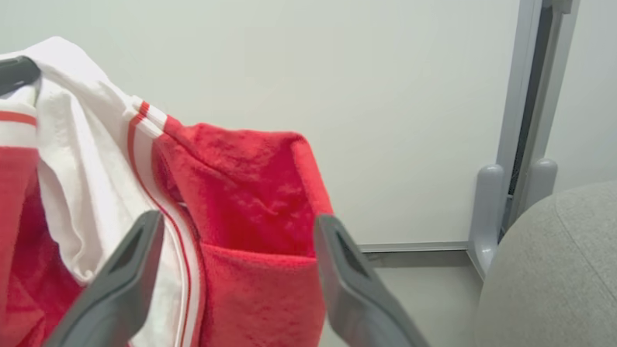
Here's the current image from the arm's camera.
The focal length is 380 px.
<question>Depth of the surface at <344, 166> from the viewer, in cm? Just the number.</question>
<answer>70.7</answer>
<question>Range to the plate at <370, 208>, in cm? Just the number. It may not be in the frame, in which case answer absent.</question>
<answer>absent</answer>
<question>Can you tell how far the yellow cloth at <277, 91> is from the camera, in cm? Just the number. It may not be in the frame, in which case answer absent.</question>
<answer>absent</answer>
